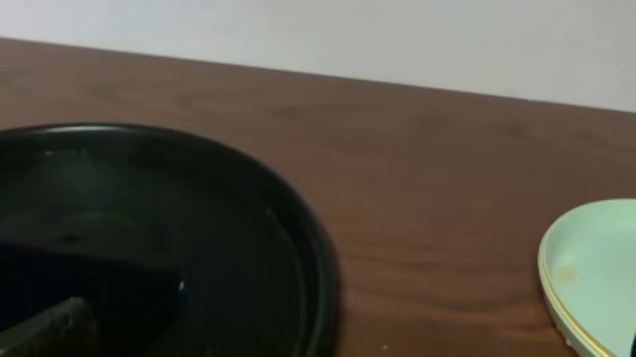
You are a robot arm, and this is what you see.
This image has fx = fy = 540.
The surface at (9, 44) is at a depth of 64.0 centimeters.
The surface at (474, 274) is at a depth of 34.3 centimeters.
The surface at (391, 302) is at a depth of 32.2 centimeters.
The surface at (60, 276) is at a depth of 32.8 centimeters.
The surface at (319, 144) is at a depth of 47.5 centimeters.
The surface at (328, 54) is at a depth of 61.0 centimeters.
